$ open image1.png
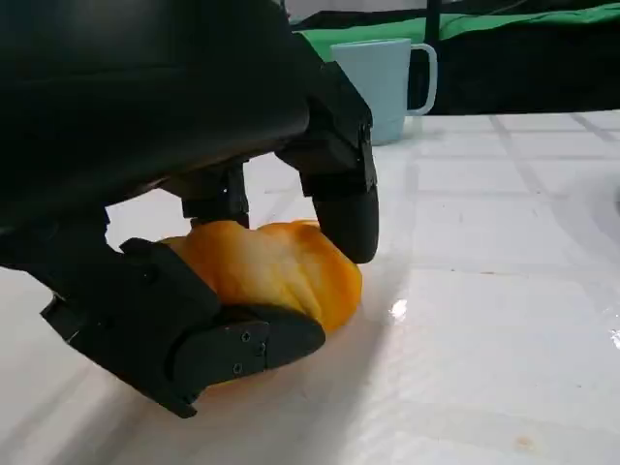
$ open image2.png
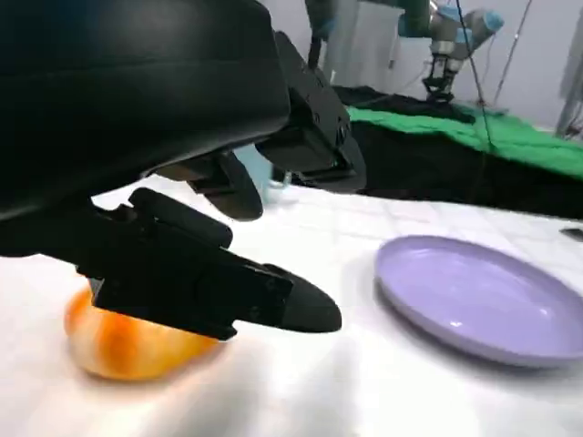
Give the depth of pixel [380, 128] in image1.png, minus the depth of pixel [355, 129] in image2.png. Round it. -45 centimetres
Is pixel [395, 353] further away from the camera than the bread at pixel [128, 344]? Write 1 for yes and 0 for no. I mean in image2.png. 1
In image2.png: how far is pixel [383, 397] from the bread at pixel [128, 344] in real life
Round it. 16 centimetres
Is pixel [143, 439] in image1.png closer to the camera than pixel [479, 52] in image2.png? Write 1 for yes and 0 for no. 1
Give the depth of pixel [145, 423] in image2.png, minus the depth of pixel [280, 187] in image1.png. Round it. -12 centimetres
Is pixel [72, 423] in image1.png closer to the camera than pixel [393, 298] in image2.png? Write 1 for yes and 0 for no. 1
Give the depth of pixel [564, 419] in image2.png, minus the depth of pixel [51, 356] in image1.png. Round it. 8 centimetres
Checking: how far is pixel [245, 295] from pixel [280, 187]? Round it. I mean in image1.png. 22 centimetres
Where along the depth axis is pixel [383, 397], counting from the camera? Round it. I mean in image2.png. 23 centimetres
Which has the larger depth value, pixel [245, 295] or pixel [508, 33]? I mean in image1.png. pixel [508, 33]
